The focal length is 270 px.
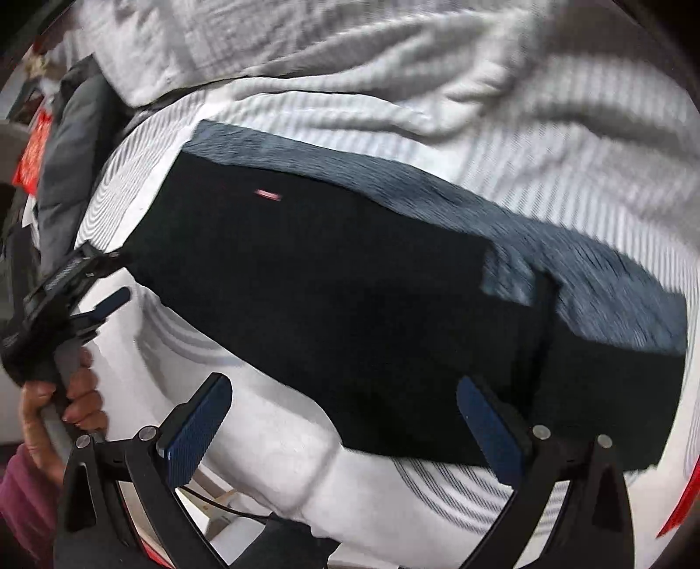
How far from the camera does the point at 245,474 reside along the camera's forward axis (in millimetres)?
214

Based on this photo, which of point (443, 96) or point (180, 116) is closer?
point (443, 96)

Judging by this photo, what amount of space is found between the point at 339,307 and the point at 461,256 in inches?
3.68

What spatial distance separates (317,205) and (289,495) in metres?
0.261

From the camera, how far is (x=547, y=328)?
5.48 inches

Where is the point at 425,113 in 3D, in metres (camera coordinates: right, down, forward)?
(0.075, -0.178, 0.201)

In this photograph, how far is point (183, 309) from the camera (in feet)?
0.701

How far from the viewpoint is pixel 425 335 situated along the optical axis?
0.173 meters

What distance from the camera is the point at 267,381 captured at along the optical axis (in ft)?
0.661

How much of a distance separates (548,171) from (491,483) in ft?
0.887

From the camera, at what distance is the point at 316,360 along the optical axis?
191 mm

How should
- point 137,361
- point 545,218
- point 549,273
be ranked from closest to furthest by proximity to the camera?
point 549,273
point 545,218
point 137,361

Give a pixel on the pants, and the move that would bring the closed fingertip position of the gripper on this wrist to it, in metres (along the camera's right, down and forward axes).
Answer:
[350,307], offset (0.001, -0.032, 0.057)

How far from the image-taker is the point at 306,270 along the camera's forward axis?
7.59 inches

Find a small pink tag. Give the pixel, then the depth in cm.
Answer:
(267, 195), 19.7 cm

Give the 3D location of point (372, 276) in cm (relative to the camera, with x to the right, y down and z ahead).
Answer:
(1.8, -1.7, 18.5)

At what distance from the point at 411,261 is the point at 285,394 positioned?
0.456 ft

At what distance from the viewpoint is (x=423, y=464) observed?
175mm

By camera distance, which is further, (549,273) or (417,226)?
(417,226)
